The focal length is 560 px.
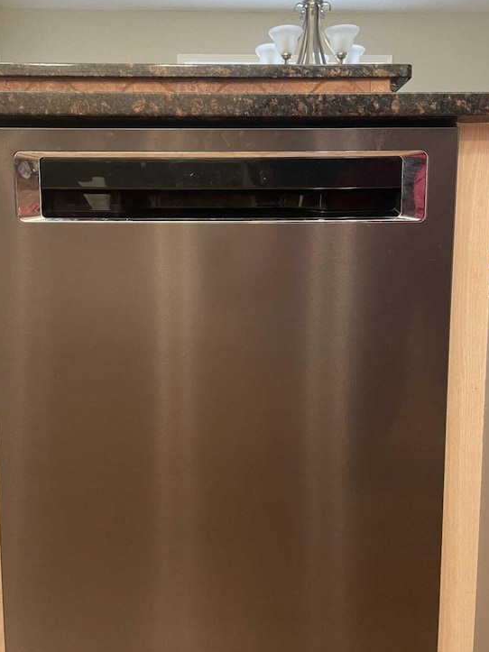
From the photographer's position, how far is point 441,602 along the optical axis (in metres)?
0.83

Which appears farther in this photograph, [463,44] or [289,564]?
[463,44]

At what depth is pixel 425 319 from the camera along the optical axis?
29.8 inches

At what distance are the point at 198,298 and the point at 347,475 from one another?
0.32 m

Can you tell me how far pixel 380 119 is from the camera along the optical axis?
0.73 m

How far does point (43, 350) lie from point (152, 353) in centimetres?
14

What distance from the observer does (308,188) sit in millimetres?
736

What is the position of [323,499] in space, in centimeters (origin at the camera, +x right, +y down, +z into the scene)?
(11, 24, 77)

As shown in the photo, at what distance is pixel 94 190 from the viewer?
721 mm

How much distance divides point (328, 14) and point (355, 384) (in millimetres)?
4440

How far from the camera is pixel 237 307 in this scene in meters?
0.73

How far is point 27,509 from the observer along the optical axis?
75 centimetres

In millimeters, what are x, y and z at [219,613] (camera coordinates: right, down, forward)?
(-35, 400, 784)

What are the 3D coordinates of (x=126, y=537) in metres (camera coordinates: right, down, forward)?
(-0.16, 0.29, 0.76)

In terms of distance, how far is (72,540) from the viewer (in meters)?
0.76

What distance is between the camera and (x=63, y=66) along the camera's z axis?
2.51 ft

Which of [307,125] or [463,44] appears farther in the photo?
[463,44]

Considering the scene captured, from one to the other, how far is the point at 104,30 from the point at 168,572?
4513 millimetres

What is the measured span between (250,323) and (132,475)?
259 millimetres

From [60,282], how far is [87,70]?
0.30 m

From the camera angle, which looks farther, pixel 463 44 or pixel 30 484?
pixel 463 44
